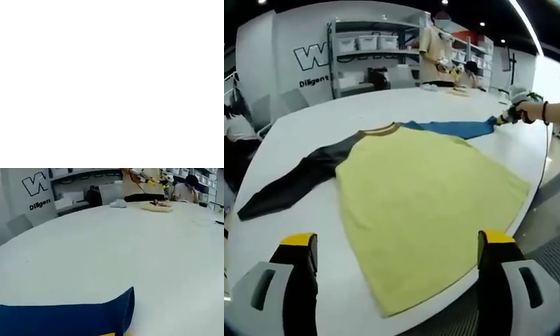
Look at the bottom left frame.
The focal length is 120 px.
deeper of the blue sleeve located at x=54, y=330 and the spot at x=149, y=254: The spot at x=149, y=254
farther one between the spot at x=136, y=285 and the spot at x=177, y=296: The spot at x=136, y=285
camera-to-spot at x=64, y=305 distance: 16.2 cm
the spot at x=130, y=200 camera range: 98.9 cm
less depth (the spot at x=37, y=290 vs the spot at x=115, y=193): The spot at x=37, y=290
the blue sleeve located at x=54, y=330 to the spot at x=37, y=290 dist: 11.6 cm
